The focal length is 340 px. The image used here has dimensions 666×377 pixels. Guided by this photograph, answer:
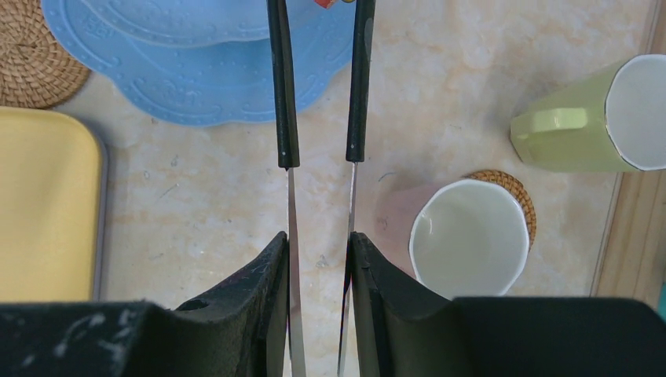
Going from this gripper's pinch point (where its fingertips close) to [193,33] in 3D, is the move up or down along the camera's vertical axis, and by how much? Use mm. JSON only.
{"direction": "up", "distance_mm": 106}

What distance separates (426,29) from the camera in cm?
32.7

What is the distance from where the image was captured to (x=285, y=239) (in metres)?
0.131

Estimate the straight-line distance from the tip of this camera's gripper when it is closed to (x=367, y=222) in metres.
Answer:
0.173

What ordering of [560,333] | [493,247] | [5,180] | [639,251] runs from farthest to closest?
[639,251], [5,180], [493,247], [560,333]

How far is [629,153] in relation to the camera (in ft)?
0.781

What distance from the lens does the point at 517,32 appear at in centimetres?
34.5

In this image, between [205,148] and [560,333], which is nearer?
[560,333]

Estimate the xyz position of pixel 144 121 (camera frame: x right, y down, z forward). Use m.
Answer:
(-0.158, -0.058, 0.281)

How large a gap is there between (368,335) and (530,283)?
34.1 cm

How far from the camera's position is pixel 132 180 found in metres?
0.280

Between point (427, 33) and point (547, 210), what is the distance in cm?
21.9

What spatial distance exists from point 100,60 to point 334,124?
0.638ft

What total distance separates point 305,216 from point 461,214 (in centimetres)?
13.2

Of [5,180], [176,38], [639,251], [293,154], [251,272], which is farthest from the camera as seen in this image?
[639,251]

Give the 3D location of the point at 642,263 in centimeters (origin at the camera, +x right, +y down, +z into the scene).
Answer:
(29.7, 7.0, 32.3)

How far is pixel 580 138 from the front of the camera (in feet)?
0.827

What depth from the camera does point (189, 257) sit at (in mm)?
289

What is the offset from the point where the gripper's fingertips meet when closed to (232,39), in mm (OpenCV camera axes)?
(-51, -103, 35)

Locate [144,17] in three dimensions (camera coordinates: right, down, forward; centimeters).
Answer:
(-10.1, -9.2, 17.9)

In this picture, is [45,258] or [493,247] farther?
[45,258]

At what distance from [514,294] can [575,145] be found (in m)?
0.165

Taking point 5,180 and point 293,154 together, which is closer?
point 293,154

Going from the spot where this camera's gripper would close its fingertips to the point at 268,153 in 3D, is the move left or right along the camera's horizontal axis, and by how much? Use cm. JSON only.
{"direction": "left", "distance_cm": 5.3}

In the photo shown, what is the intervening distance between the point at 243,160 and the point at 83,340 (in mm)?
274

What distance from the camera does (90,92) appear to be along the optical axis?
273mm

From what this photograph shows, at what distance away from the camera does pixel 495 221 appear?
0.228 metres
